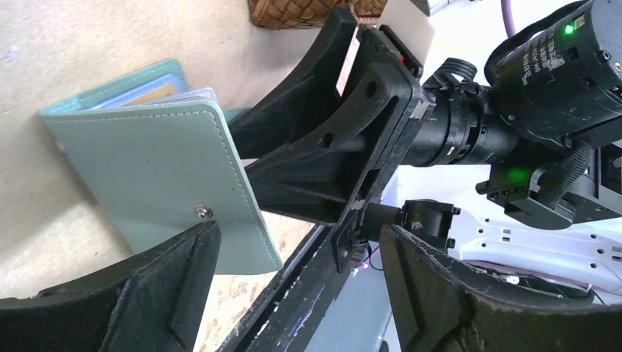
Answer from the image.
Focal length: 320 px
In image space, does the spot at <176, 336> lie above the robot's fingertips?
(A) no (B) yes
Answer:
A
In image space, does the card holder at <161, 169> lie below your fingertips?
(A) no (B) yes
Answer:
A
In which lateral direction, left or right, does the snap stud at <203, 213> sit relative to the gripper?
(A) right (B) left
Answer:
B
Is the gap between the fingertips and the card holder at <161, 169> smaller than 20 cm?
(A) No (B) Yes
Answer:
B
